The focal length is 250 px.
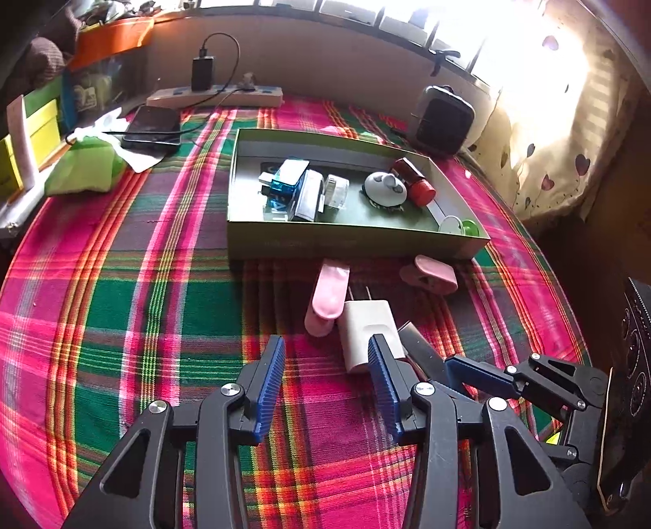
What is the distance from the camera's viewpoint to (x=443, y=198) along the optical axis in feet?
0.887

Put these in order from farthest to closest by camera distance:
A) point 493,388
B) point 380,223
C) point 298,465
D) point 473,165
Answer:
point 473,165 → point 380,223 → point 493,388 → point 298,465

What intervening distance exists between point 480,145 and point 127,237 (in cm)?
79.1

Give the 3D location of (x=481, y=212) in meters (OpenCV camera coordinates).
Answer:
(0.243, -0.099, 0.325)

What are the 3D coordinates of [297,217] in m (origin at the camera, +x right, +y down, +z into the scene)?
(-0.018, -0.039, 0.160)

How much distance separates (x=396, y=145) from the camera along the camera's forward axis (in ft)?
1.250

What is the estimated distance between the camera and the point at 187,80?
1.264 feet

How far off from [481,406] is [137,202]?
26.9 centimetres

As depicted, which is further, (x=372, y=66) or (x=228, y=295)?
(x=372, y=66)

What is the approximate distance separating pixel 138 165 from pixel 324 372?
0.233 meters

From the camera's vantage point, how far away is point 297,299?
0.159 m

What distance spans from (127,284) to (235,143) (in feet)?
0.478

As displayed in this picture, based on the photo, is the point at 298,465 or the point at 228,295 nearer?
the point at 298,465

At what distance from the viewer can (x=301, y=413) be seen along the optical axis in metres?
0.118

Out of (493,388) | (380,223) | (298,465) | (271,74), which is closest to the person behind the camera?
(298,465)

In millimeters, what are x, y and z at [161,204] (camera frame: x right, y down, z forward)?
(-140, -63, 177)

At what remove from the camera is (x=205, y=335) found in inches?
5.08

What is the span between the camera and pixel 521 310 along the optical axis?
0.716ft

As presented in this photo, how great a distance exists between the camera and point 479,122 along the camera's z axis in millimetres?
495

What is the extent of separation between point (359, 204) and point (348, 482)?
0.739 ft

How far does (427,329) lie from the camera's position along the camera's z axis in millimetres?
171

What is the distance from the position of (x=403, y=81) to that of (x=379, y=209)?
48.1 centimetres

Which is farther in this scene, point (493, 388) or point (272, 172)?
point (272, 172)
